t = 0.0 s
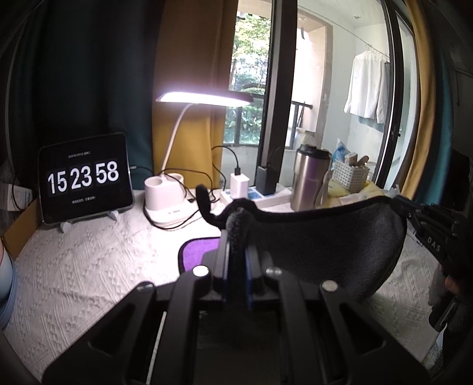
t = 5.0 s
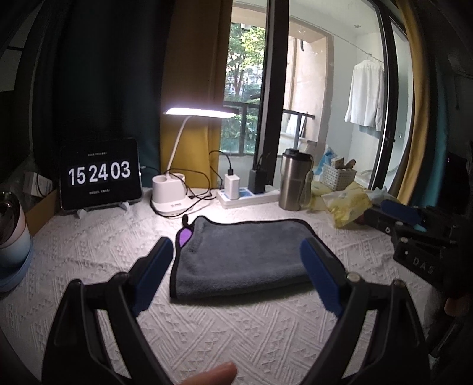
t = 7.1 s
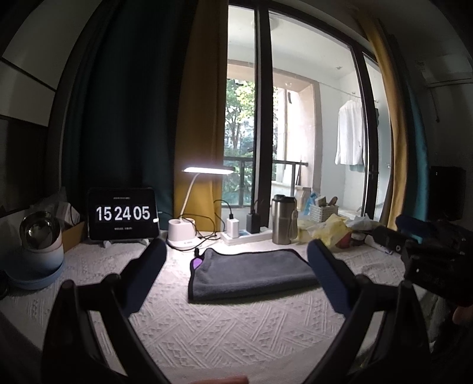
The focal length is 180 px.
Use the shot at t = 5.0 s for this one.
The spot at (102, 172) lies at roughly 39.0 cm from the camera.
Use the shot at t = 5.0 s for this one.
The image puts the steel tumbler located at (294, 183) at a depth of 46.4 cm.
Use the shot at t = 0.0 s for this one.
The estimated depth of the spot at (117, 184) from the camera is 35.0 cm.
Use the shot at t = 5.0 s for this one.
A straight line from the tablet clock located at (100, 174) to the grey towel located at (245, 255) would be 41.6 cm long.
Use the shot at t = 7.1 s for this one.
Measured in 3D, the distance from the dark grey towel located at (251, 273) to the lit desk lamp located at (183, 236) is 27.1 cm.
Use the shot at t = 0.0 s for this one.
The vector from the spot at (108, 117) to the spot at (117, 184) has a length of 16.4 cm.
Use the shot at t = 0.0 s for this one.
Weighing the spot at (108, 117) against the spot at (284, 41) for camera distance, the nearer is the spot at (108, 117).
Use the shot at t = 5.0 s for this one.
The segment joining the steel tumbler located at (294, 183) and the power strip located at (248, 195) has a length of 13.4 cm.
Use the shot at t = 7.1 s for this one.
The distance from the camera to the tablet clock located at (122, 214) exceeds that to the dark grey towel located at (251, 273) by 11.8 cm.
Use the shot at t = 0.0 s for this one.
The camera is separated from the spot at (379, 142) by 145.4 cm.
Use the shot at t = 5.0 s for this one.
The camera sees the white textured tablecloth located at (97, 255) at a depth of 25.3 cm.
